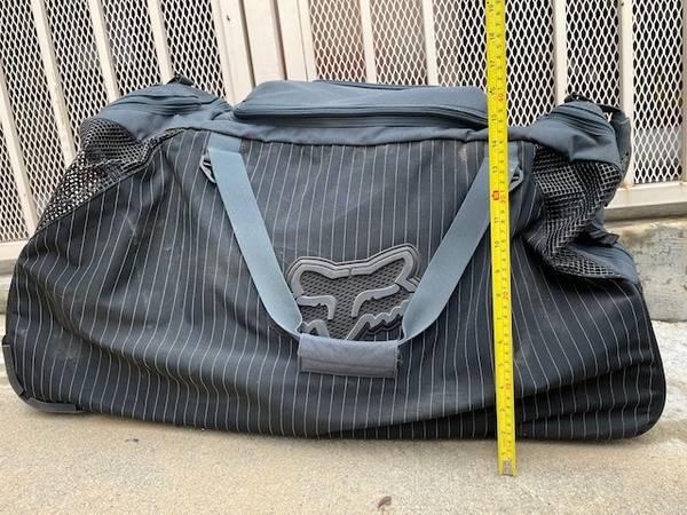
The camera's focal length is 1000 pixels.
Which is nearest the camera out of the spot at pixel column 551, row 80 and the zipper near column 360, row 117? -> the zipper near column 360, row 117
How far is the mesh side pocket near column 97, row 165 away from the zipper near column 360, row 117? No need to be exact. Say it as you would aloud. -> twenty-nine centimetres
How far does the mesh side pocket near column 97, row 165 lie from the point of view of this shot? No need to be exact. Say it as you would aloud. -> one hundred nine centimetres
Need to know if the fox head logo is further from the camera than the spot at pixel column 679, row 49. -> no
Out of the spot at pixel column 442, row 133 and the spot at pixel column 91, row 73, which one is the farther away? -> the spot at pixel column 91, row 73
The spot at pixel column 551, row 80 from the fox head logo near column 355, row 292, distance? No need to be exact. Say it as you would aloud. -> forty-eight centimetres
